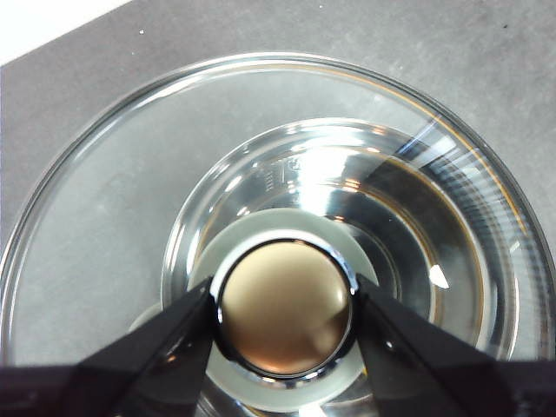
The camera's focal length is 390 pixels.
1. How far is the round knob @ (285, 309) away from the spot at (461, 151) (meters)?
I'd say 0.110 meters.
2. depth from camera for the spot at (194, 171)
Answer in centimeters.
The spot at (194, 171) sits about 44.6 centimeters away.
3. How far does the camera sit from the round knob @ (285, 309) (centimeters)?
Approximately 10.9 centimeters.
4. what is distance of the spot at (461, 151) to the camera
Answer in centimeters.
I'd say 16.9 centimeters.
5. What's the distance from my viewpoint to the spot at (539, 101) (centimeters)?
That's 46.8 centimeters.
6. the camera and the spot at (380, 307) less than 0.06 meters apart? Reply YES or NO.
NO
